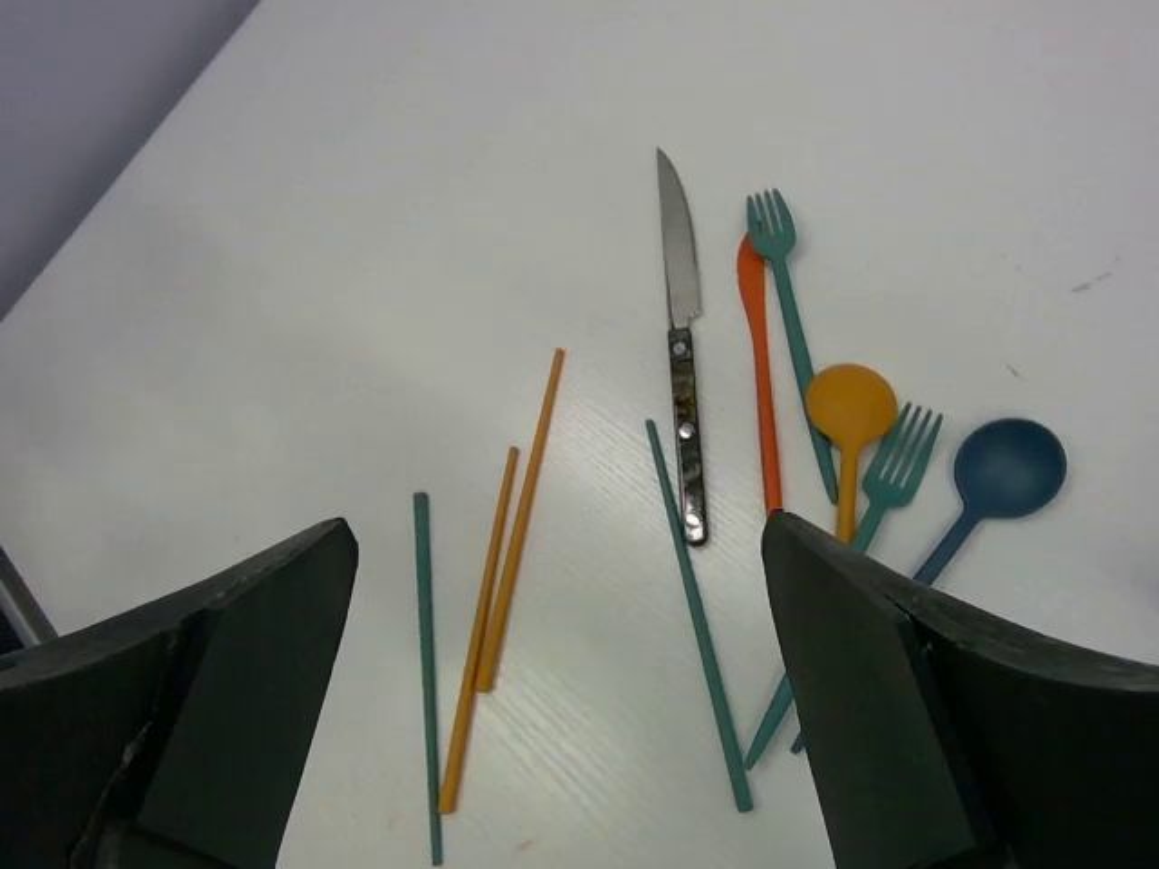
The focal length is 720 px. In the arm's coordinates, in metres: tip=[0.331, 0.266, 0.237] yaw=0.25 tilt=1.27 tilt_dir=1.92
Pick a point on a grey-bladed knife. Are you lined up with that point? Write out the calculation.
Grey-bladed knife: at (681, 272)
Going straight down, the gripper lands at: (711, 636)
Offset right in the image ≈ 0.000 m
Offset up in the image ≈ 0.191 m
Image right, in the arm's axes = (cos(yaw), sin(yaw)) = (cos(0.25), sin(0.25)) = (0.969, 0.247)
Image up, in the arm's axes = (-sin(yaw), cos(yaw)) = (-0.247, 0.969)
Move = offset right × image right + offset up × image up = 0.000 × (0.969, 0.247) + 0.191 × (-0.247, 0.969) = (-0.047, 0.185) m
Goal = tip + move = (0.331, 0.266) + (-0.047, 0.185) = (0.284, 0.451) m
Length of the move = √((-0.047)² + 0.185²) = 0.191 m
Lined up (within 0.02 m)? 0.191 ≥ 0.02, so no
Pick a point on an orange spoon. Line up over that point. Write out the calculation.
Orange spoon: at (852, 402)
Going straight down, the gripper lands at: (711, 636)
Offset right in the image ≈ 0.075 m
Offset up in the image ≈ 0.101 m
Image right, in the arm's axes = (cos(yaw), sin(yaw)) = (cos(0.25), sin(0.25)) = (0.969, 0.247)
Image up, in the arm's axes = (-sin(yaw), cos(yaw)) = (-0.247, 0.969)
Move = offset right × image right + offset up × image up = 0.075 × (0.969, 0.247) + 0.101 × (-0.247, 0.969) = (0.048, 0.116) m
Goal = tip + move = (0.331, 0.266) + (0.048, 0.116) = (0.379, 0.382) m
Length of the move = √(0.048² + 0.116²) = 0.126 m
Lined up already (within 0.02 m)? 0.126 ≥ 0.02, so no
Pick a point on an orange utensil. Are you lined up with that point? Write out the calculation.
Orange utensil: at (750, 267)
Going straight down, the gripper lands at: (711, 636)
Offset right in the image ≈ 0.037 m
Offset up in the image ≈ 0.187 m
Image right, in the arm's axes = (cos(yaw), sin(yaw)) = (cos(0.25), sin(0.25)) = (0.969, 0.247)
Image up, in the arm's axes = (-sin(yaw), cos(yaw)) = (-0.247, 0.969)
Move = offset right × image right + offset up × image up = 0.037 × (0.969, 0.247) + 0.187 × (-0.247, 0.969) = (-0.010, 0.190) m
Goal = tip + move = (0.331, 0.266) + (-0.010, 0.190) = (0.321, 0.456) m
Length of the move = √((-0.010)² + 0.190²) = 0.190 m
Lined up (within 0.02 m)? 0.190 ≥ 0.02, so no
